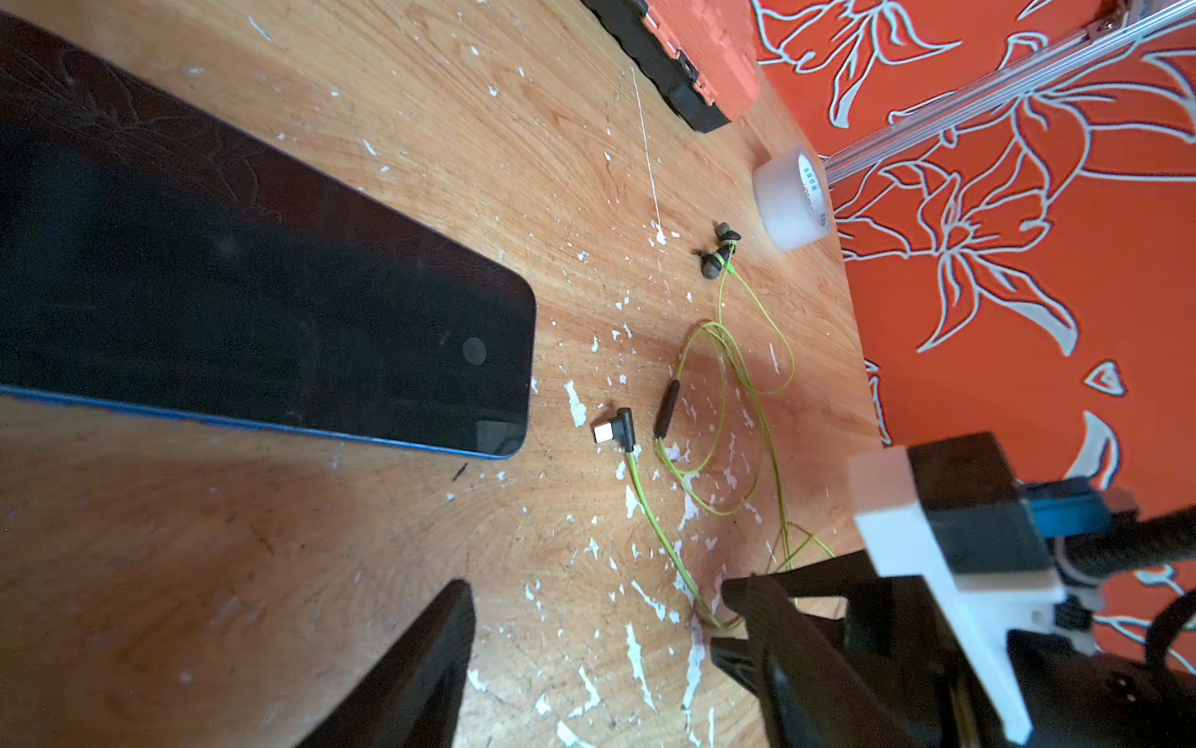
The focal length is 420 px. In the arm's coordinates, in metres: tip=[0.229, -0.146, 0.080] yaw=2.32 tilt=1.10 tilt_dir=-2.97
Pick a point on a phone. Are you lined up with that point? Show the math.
Phone: pixel (213, 289)
Going straight down, the gripper lands at: (463, 580)
Offset right in the image ≈ -0.079 m
Offset up in the image ≈ 0.065 m
Image right, in the arm's axes = (cos(yaw), sin(yaw)) = (cos(2.32), sin(2.32)) = (-0.681, 0.732)
Image up, in the arm's axes = (-sin(yaw), cos(yaw)) = (-0.732, -0.681)
Move = offset right × image right + offset up × image up = -0.079 × (-0.681, 0.732) + 0.065 × (-0.732, -0.681) = (0.006, -0.102) m
Target = tip + move = (0.229, -0.146) + (0.006, -0.102) = (0.235, -0.248) m
Distance to move = √(0.006² + (-0.102)²) = 0.102 m
Lined up (within 0.02 m)? 0.102 ≥ 0.02, so no
